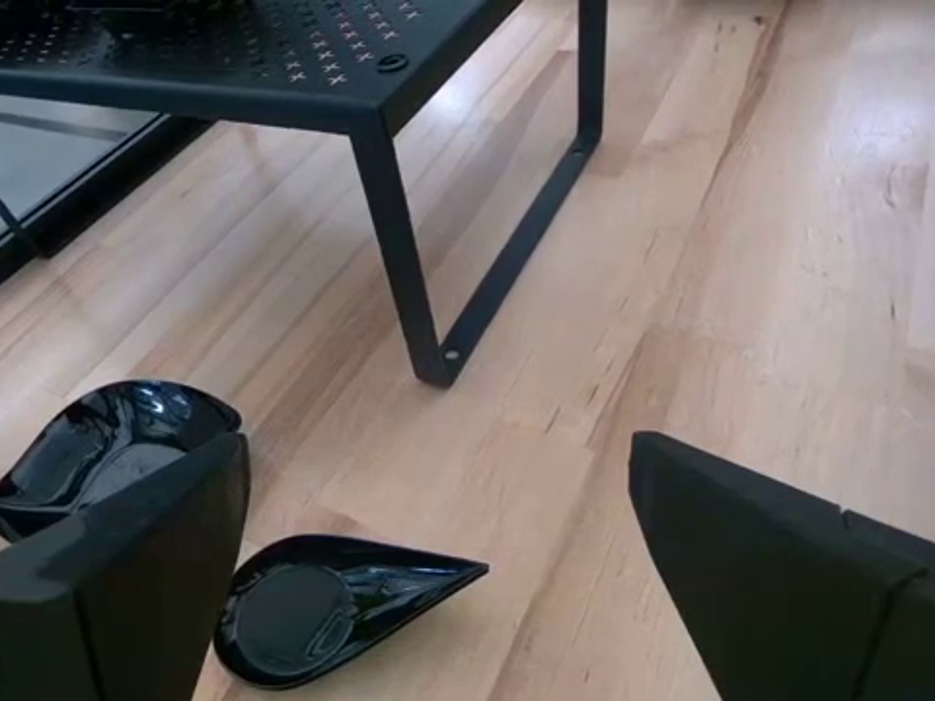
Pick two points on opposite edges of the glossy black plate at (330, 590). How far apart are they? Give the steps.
Physical span ≈ 4.6 cm
Opposite edges: (306, 536), (373, 644)
Span in the image = sqrt((373 - 306)^2 + (644 - 536)^2) = 127 px
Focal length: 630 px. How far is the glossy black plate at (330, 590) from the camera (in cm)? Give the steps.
Depth = focal length * physical span / span in the image = 630 * 4.6 / 127 = 22.8 cm
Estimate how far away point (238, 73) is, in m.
0.216
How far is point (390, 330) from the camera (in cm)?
31.6
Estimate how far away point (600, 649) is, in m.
0.201
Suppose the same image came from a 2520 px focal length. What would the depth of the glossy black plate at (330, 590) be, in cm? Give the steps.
Depth = focal length * physical span / span in the image = 2520 * 4.6 / 127 = 91.3 cm
